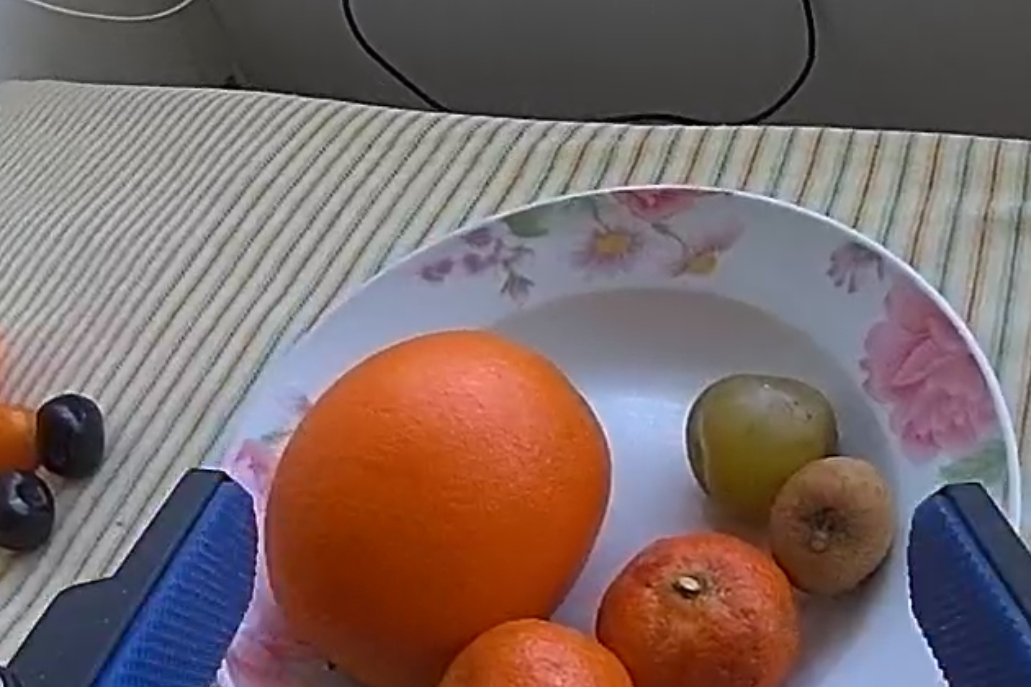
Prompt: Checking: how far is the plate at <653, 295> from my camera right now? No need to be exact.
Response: 0.26 meters

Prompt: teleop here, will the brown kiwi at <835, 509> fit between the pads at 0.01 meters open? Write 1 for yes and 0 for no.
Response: 0

